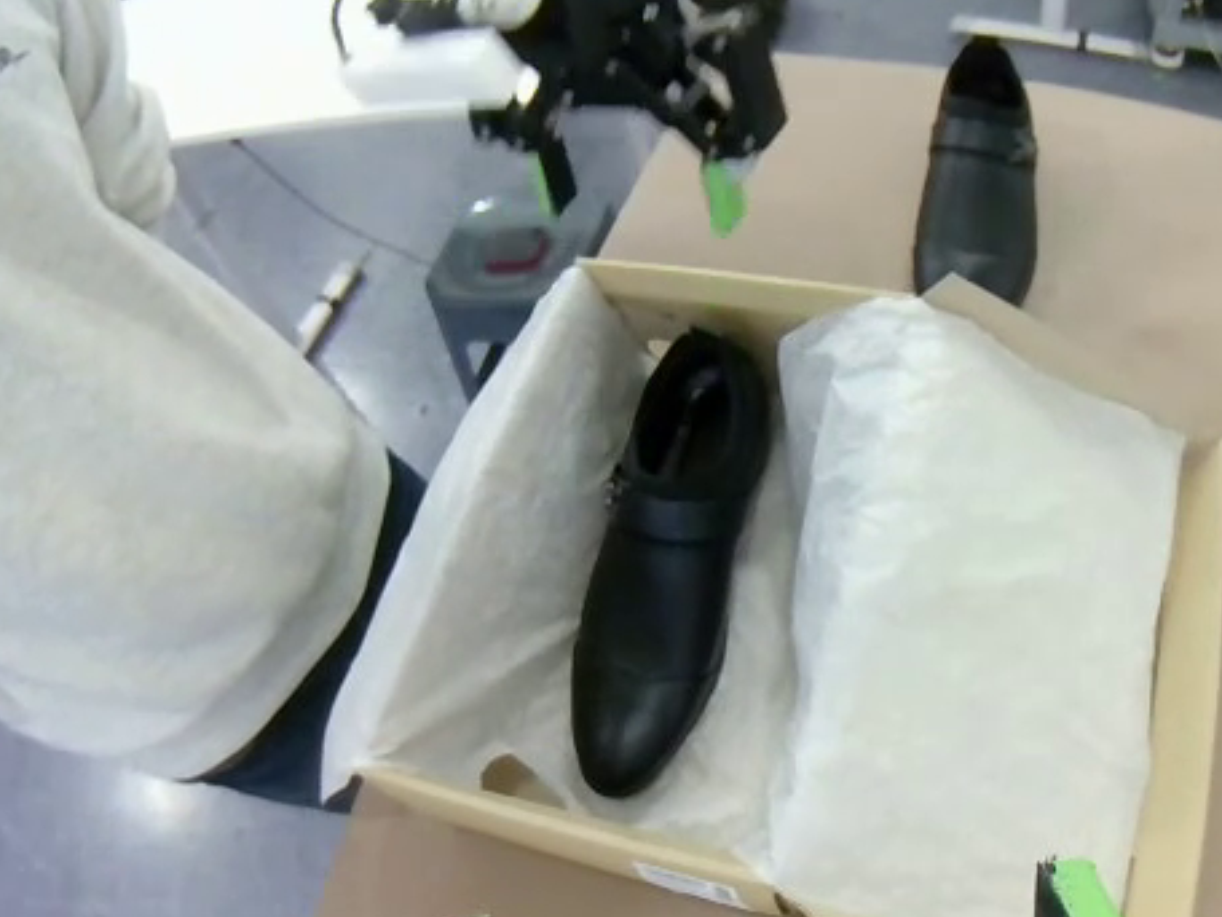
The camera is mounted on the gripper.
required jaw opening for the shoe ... 7.3 centimetres.
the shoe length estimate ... 27.5 centimetres.
